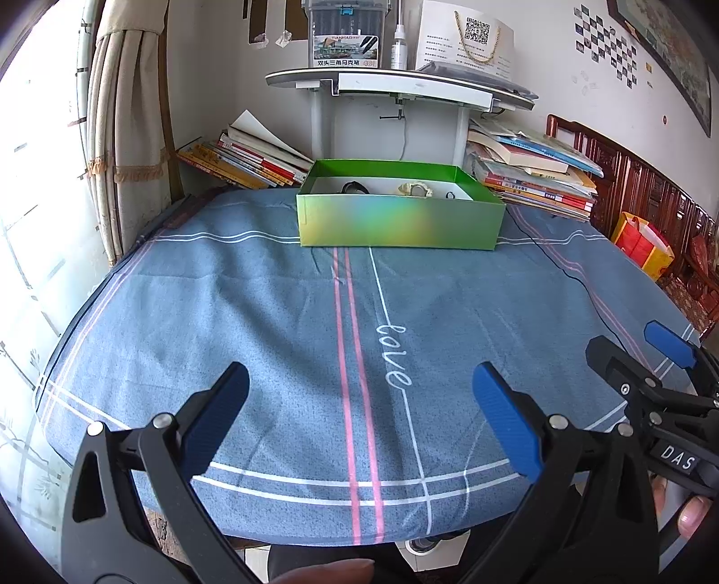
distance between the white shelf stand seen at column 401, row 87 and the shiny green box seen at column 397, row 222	8 inches.
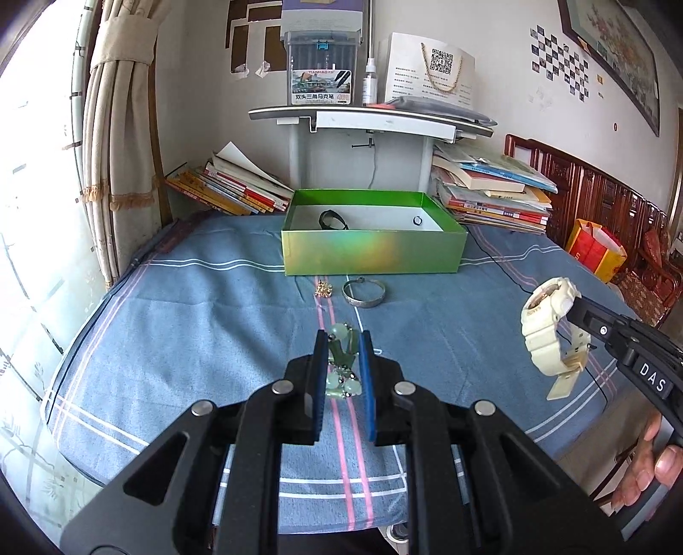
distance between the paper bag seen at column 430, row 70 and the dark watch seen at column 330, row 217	17 inches.
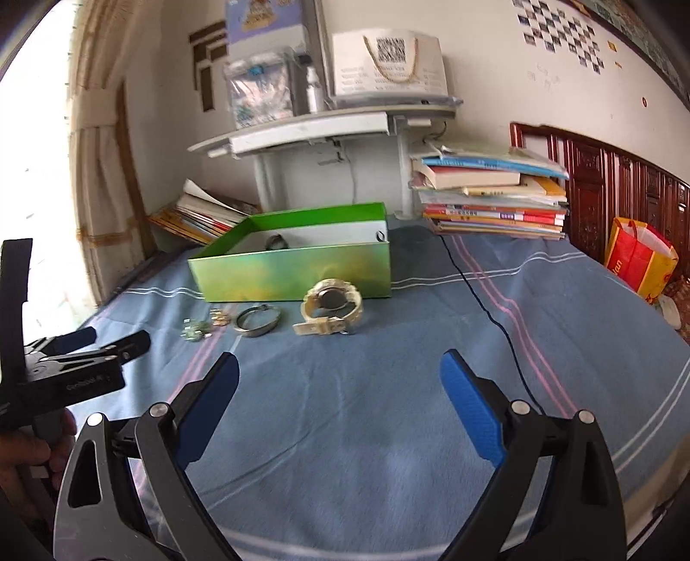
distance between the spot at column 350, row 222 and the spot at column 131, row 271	21 inches.
